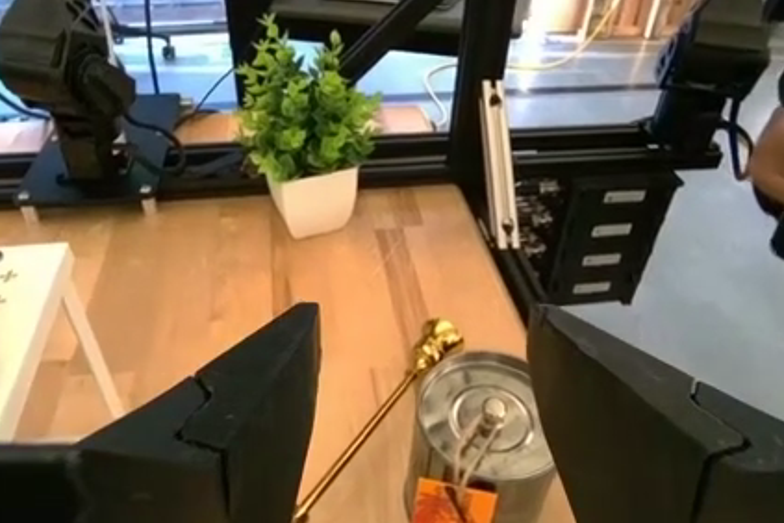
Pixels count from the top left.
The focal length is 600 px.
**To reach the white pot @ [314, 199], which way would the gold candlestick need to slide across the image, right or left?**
Left.

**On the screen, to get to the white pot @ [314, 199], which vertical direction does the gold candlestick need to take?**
Up.

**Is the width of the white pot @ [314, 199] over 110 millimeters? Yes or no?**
No.

